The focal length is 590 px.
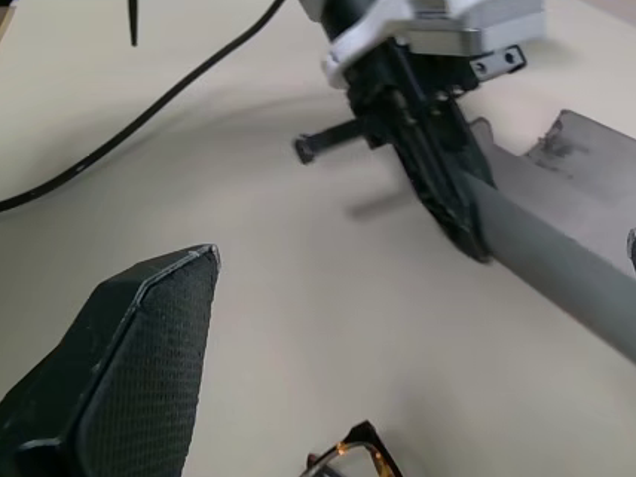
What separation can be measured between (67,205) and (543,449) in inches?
9.56

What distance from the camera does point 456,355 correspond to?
0.225 metres

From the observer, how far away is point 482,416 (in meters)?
0.202

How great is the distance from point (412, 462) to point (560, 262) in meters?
0.102

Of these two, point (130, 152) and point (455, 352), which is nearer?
point (455, 352)

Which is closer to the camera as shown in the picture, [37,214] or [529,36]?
[529,36]

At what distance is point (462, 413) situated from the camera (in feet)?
0.668

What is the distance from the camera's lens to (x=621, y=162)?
0.283 meters

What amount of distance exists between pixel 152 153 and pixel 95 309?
0.277 m

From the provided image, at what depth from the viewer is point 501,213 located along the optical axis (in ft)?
0.830

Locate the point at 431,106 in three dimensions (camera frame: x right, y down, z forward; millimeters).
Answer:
(49, -57, 249)

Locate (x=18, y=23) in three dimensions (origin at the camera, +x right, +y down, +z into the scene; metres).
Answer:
(-0.246, -0.178, 0.496)

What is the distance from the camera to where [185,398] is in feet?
0.279

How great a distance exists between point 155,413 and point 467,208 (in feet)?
0.685

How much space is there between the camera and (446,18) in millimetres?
203

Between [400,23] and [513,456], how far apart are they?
0.532 feet

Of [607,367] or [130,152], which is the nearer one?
[607,367]

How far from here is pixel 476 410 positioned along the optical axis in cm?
20.5

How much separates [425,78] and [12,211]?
20.9 cm

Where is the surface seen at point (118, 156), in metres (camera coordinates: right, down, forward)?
(-0.111, -0.046, 0.335)

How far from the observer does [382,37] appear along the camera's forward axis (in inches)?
9.32
